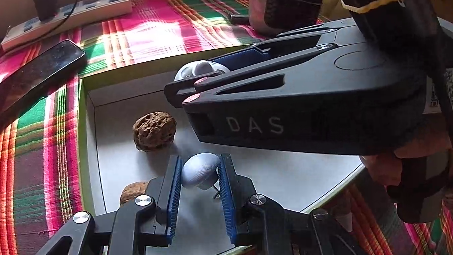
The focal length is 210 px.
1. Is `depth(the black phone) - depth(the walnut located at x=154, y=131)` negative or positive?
Positive
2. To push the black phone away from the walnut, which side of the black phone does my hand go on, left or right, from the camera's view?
Right
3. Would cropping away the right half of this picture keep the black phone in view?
Yes
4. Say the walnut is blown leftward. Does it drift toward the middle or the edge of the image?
The edge
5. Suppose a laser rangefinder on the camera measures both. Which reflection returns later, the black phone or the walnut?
The black phone
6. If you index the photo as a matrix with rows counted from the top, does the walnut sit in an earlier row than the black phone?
No
